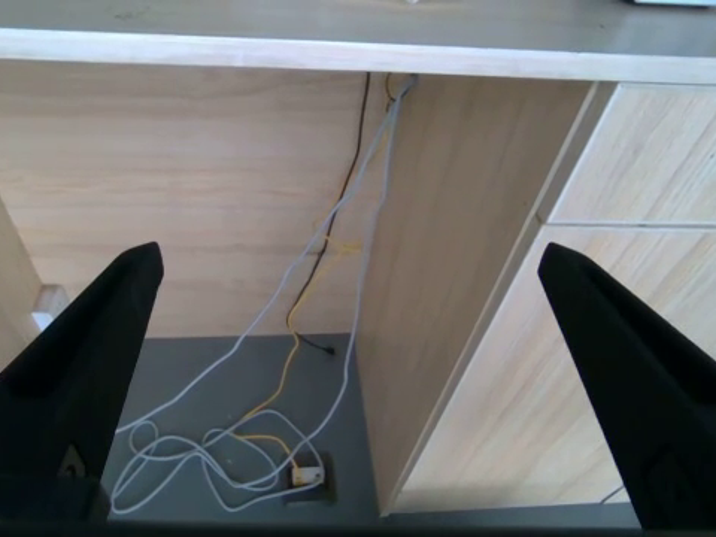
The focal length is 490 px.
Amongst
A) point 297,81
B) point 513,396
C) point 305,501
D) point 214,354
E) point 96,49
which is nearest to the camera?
point 96,49

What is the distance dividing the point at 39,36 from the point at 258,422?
37.85 inches

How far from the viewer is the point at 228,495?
39.90 inches

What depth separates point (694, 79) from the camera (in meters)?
0.361

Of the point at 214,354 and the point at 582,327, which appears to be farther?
the point at 214,354

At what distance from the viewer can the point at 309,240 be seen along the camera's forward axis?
1059 millimetres

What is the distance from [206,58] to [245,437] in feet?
3.100

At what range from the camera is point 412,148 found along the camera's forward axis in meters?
0.785

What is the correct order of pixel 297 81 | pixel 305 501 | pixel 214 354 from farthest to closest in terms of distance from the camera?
pixel 214 354
pixel 305 501
pixel 297 81

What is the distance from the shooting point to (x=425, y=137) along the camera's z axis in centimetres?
72.3

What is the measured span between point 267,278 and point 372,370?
307mm

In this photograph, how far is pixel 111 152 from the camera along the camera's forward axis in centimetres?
86.1

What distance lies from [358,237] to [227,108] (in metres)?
0.375

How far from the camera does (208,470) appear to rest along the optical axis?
1.038 meters

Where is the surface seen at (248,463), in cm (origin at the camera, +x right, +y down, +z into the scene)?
(-23.4, 42.0, 105.6)

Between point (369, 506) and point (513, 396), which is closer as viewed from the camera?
point (513, 396)

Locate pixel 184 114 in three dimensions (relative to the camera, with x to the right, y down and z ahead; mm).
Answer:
(-289, -255, 828)

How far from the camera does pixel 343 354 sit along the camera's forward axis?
4.066ft

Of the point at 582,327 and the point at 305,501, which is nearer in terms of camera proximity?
the point at 582,327

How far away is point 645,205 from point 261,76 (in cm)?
59.3

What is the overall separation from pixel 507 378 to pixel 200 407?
2.465 feet

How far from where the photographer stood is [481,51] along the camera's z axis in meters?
0.325

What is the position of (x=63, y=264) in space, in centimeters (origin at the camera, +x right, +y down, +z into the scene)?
(-62.4, -0.6, 102.8)
